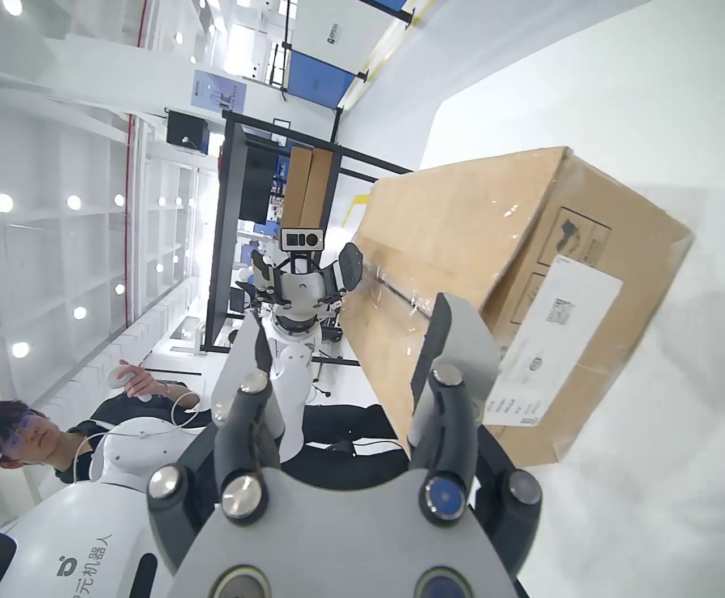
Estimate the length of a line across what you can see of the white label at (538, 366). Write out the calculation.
Real size ≈ 13.6 cm
Edges: (508, 425), (591, 267)
Size in pixels = sqrt((591 - 508)^2 + (425 - 267)^2) = 178 px
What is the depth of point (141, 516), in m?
0.332
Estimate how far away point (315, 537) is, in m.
0.052
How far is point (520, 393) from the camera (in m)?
0.210
